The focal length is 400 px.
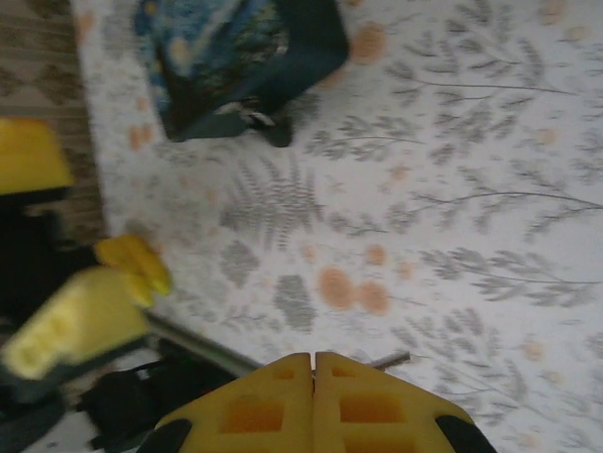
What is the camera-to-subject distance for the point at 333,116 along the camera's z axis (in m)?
0.322

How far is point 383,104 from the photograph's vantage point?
0.289m

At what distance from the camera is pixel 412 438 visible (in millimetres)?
59

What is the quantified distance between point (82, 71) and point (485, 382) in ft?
2.598

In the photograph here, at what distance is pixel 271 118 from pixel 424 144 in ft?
0.428

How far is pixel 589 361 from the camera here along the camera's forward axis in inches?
9.03

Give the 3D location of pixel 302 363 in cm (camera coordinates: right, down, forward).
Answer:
(0.0, 2.9, 8.3)

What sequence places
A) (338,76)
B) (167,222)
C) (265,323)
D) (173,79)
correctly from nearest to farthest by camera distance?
(338,76), (173,79), (265,323), (167,222)

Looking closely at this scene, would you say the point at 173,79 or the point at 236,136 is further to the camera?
the point at 236,136

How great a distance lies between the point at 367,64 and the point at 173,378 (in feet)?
1.476

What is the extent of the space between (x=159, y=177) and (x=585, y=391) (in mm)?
501

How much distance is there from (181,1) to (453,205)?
0.854 ft

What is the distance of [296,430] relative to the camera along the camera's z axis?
0.061 meters

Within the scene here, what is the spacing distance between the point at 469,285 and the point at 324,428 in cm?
23.8

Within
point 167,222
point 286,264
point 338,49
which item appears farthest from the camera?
point 167,222

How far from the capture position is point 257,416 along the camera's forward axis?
0.073 meters

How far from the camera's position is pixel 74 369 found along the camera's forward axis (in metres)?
0.170

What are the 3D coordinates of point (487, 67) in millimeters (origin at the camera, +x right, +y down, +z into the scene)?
(114, -97, 236)

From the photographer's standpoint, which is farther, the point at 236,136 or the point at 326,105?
the point at 236,136

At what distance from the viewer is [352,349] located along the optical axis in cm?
35.7

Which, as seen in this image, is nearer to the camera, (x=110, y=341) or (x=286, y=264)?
(x=110, y=341)

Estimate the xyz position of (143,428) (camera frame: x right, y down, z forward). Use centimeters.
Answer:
(-18.5, 23.7, 46.3)

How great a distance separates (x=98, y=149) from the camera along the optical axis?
2.171ft
